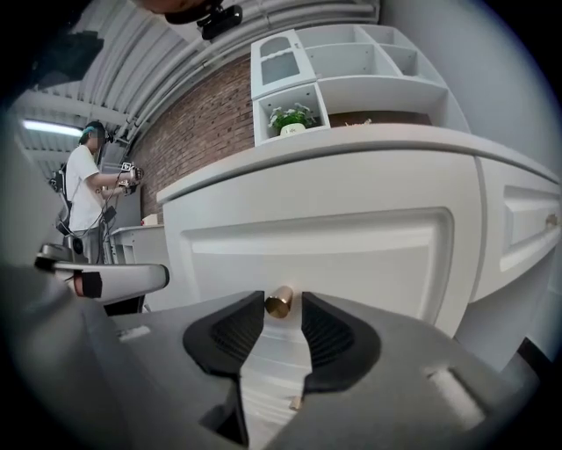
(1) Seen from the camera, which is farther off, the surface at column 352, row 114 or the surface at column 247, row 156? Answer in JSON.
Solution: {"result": "surface at column 352, row 114"}
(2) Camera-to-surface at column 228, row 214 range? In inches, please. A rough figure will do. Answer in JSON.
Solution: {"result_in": 5}
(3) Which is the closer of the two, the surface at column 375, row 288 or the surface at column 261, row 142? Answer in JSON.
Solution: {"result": "surface at column 375, row 288"}
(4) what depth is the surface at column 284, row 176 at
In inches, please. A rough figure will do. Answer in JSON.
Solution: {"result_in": 4}
